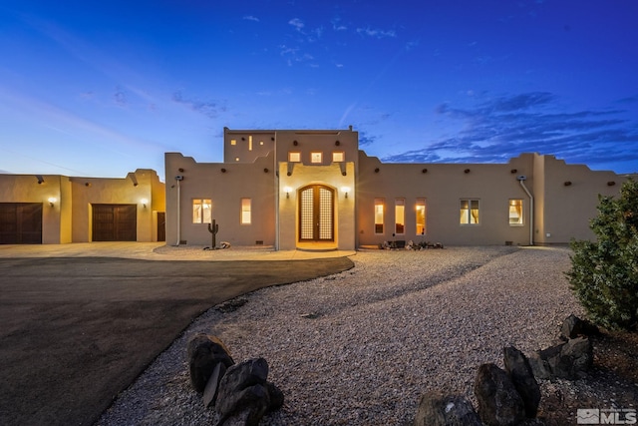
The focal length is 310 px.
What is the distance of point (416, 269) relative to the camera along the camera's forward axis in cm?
933

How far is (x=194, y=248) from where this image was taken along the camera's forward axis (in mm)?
14914

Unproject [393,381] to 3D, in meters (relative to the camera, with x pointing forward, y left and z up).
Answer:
(3.35, -0.80, -1.82)

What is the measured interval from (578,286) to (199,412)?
4.98m

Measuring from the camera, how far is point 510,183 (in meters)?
16.0

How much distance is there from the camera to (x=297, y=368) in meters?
3.70

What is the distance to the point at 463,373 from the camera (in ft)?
11.5

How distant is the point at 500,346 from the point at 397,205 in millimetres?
12228

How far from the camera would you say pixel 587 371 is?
3.29m

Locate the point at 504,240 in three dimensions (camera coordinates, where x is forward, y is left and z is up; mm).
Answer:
(15906, -9504, -1427)

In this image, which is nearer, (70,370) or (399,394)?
(399,394)

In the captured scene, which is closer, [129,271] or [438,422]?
[438,422]

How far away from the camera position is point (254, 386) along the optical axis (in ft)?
8.98

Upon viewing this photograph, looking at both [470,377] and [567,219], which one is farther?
[567,219]

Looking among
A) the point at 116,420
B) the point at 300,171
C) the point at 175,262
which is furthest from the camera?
the point at 300,171

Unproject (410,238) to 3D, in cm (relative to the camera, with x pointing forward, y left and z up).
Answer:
(1577, -462, -131)

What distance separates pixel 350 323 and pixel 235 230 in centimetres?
1207

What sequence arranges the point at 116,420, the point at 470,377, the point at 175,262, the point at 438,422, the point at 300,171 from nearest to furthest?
the point at 438,422 < the point at 116,420 < the point at 470,377 < the point at 175,262 < the point at 300,171

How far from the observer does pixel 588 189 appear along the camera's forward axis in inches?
609

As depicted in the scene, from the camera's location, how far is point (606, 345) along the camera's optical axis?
375 cm

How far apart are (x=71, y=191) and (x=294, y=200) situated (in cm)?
1367

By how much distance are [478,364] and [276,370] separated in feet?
7.86

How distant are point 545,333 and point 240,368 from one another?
13.9 feet
